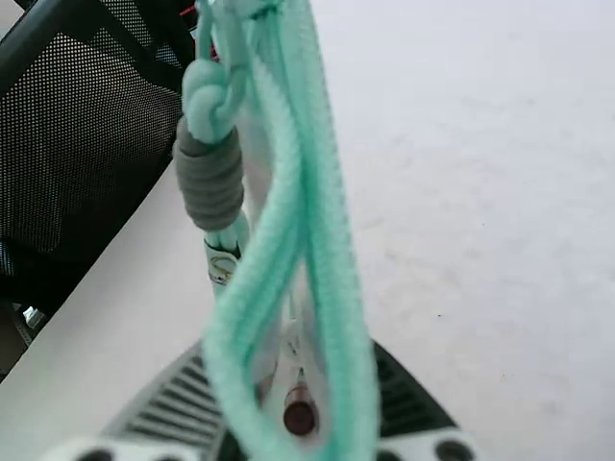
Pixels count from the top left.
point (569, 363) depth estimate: 26.1 cm
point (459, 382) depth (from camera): 28.3 cm
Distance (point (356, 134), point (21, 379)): 45.8 cm
